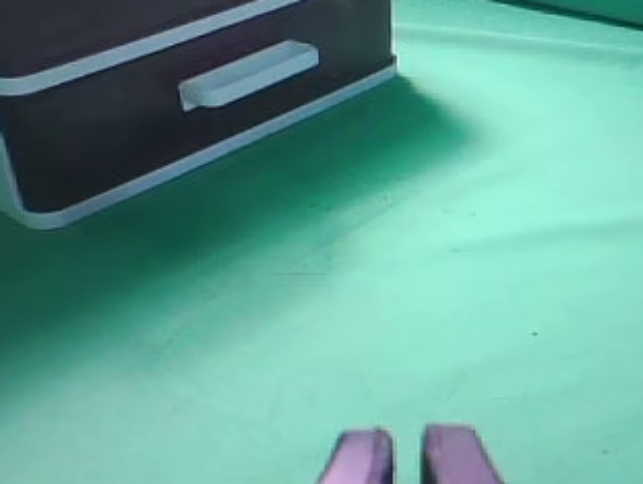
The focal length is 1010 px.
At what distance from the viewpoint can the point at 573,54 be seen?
0.871 metres

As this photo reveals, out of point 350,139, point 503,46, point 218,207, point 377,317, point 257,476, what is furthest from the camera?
point 503,46

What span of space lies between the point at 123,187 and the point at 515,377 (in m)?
0.312

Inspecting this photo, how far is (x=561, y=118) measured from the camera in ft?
2.520

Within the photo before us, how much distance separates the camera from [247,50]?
728 millimetres

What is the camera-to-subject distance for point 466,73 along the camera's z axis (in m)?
0.854

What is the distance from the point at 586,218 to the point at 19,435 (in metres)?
0.360

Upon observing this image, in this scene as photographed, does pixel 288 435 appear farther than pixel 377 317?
No

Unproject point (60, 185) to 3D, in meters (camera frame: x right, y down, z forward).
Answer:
(-0.166, -0.036, 0.665)

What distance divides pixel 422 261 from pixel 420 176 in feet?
0.349

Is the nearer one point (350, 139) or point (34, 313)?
point (34, 313)

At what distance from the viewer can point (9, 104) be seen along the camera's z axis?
0.627m

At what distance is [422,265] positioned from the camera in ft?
2.001

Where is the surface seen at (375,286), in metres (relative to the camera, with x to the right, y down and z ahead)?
(0.032, 0.026, 0.594)

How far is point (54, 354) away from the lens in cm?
56.0

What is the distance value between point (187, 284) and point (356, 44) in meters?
0.290

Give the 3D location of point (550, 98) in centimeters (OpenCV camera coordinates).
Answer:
(18.3, -11.5, 80.1)

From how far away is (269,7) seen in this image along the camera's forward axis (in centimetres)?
72.5

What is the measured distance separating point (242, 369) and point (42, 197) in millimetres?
207

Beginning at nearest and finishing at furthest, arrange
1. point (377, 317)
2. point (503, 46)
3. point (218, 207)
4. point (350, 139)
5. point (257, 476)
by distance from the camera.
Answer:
point (257, 476), point (377, 317), point (218, 207), point (350, 139), point (503, 46)

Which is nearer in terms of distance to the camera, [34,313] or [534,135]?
[34,313]

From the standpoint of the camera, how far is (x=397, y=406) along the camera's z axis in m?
0.506

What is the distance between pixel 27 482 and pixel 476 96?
47.9 centimetres
